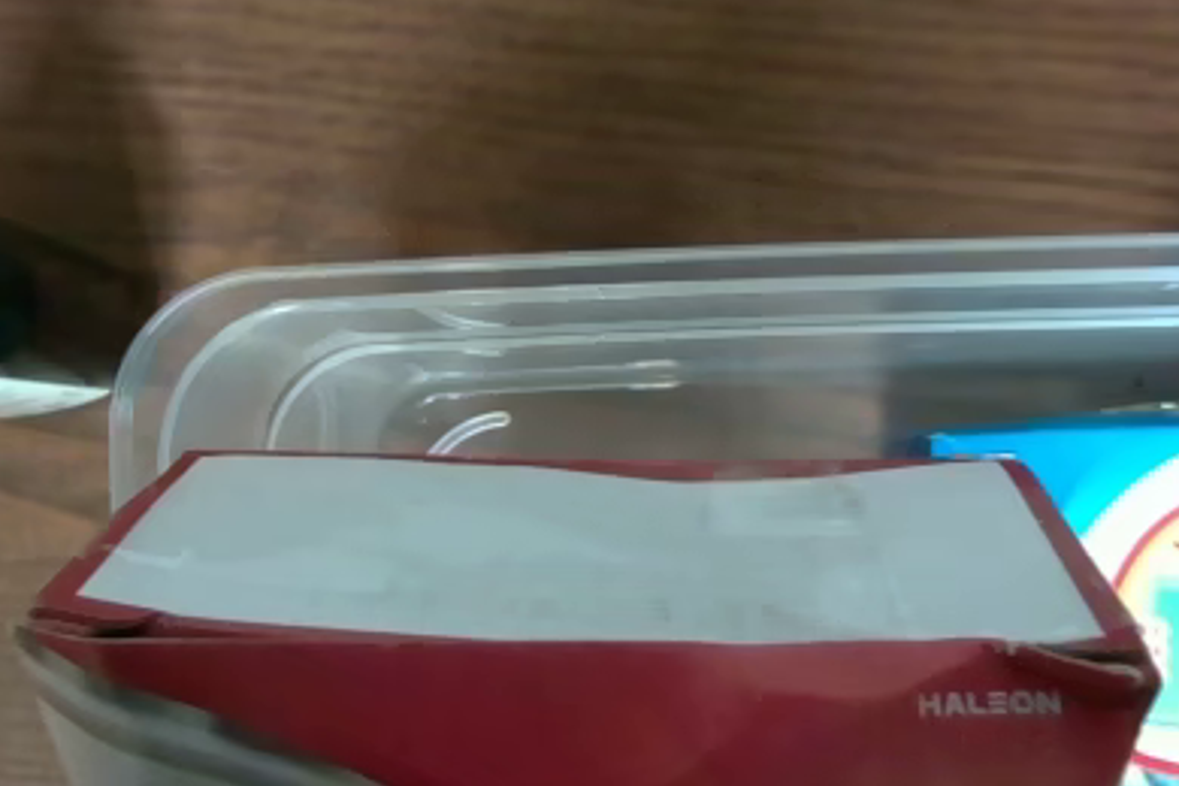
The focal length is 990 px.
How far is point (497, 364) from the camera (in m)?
0.214
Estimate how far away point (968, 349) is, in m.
0.212
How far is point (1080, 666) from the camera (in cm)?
6.0
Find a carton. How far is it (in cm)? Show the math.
Pixel: (591, 763)
Edge pixels: (64, 758), (1126, 758)
Size in pixels = 1126 - 64 = 1062 px
Physical size ≈ 6.5 cm
Depth = focal length * physical size / size in pixels = 990 * 6.5 / 1062 = 6.1 cm
